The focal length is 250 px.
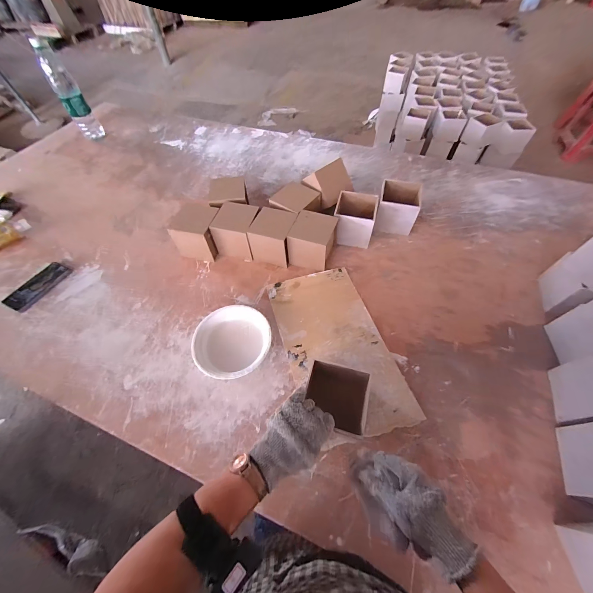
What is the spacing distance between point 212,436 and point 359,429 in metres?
0.29

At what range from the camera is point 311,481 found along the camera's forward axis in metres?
0.46

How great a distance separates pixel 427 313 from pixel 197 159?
1.06 meters

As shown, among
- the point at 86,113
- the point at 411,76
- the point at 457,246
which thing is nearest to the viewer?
the point at 457,246

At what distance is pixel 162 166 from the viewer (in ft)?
3.49

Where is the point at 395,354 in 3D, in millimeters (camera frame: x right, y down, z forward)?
(230, 134, 591)

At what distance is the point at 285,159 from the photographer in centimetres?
105.3

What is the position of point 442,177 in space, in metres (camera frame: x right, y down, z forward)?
(0.545, -0.446, 0.951)

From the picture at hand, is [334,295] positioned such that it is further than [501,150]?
No

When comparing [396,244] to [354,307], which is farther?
[396,244]

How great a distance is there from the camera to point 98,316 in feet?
2.18

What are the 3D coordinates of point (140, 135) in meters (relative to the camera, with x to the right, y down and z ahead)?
(-0.725, -0.747, 1.183)

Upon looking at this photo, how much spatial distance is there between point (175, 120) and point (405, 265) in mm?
1290

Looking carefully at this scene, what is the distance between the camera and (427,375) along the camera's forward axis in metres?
0.56

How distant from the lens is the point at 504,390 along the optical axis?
0.55m

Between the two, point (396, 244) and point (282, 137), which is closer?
point (396, 244)

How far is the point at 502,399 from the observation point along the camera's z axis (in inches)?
21.02

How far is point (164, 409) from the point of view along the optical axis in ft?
1.76

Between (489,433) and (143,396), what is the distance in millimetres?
713

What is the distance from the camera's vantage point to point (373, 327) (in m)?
0.63

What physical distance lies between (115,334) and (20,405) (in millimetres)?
1251

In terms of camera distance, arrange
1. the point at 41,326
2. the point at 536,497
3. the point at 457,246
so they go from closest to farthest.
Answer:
the point at 536,497, the point at 41,326, the point at 457,246

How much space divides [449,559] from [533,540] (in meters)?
0.27
